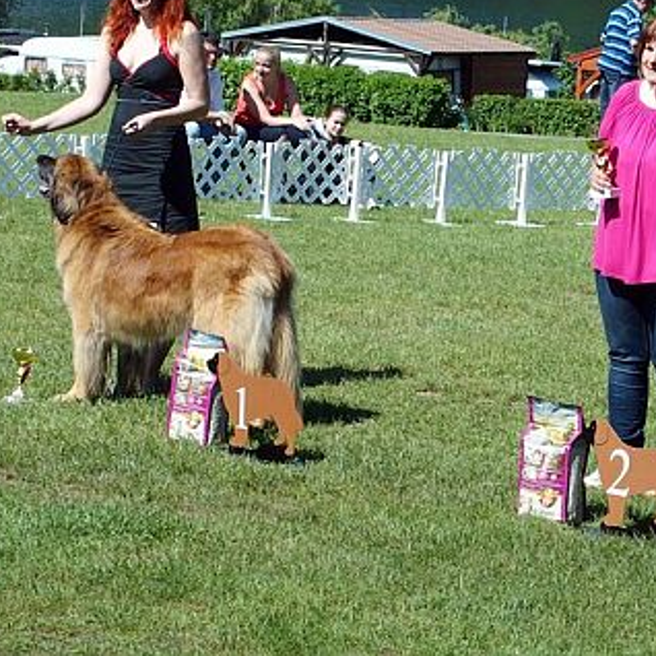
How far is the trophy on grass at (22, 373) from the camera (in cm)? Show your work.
Edges: (26, 348), (15, 404)
Physical size ≈ 24.9 cm
Size in the image = sqrt((26 - 15)^2 + (404 - 348)^2) = 57 px
Focal length ≈ 1840 px
Distance = focal length * physical size / size in the image = 1840 * 24.9 / 57 = 803.8 cm
